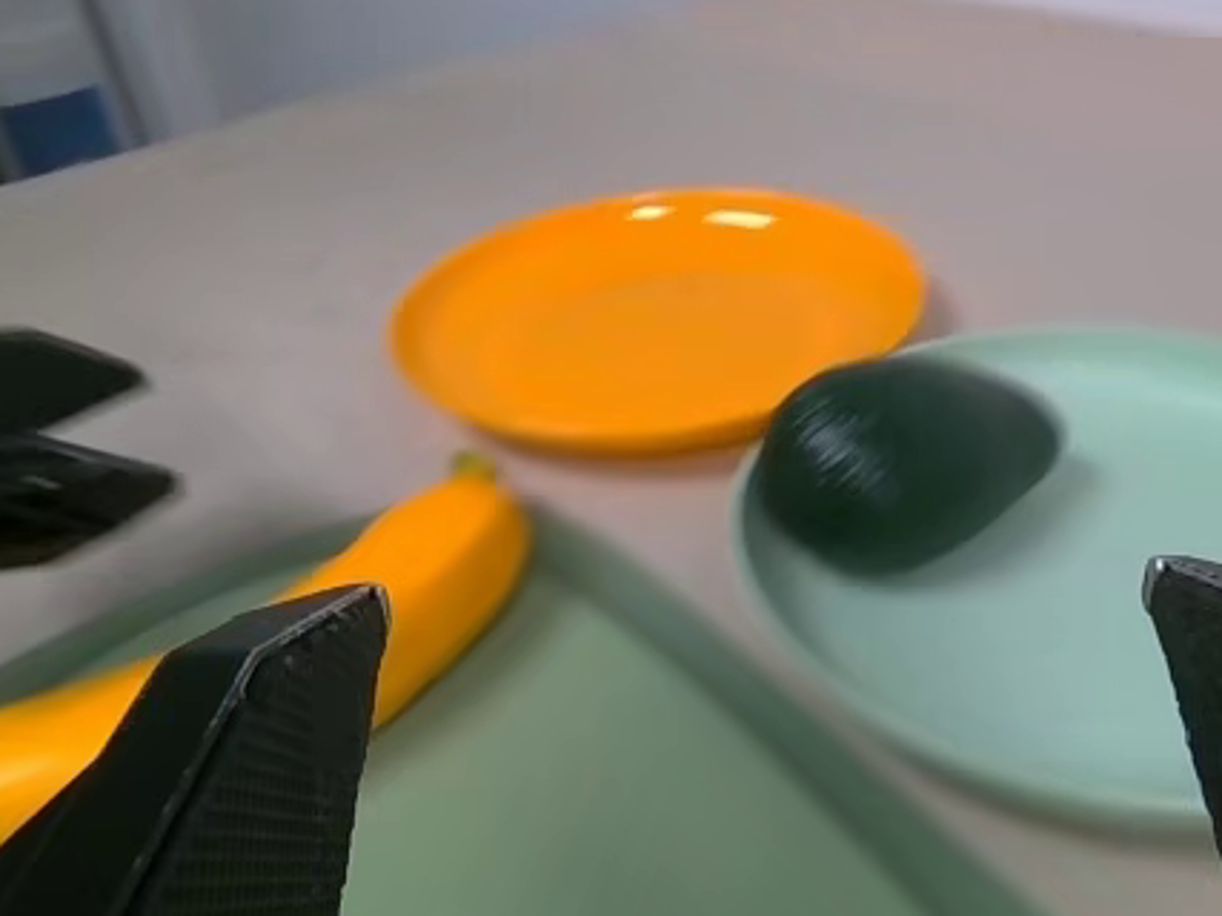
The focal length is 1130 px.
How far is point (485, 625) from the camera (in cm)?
28.7
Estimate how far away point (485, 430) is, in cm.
37.0
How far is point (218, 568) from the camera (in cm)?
32.8
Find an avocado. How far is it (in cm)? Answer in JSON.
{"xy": [897, 456], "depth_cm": 27.1}
